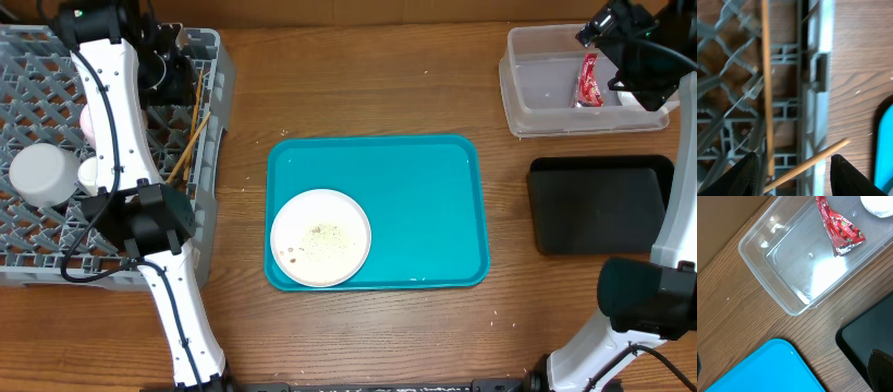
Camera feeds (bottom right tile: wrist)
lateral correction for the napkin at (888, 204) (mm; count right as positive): 193
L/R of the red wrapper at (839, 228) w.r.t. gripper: right
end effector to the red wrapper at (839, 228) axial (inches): 12.5
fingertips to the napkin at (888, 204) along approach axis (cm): 29.4
